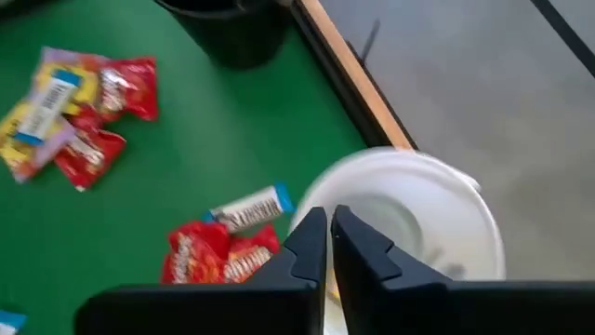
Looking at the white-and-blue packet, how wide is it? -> 3.3 centimeters
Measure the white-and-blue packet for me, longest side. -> 7.7 centimeters
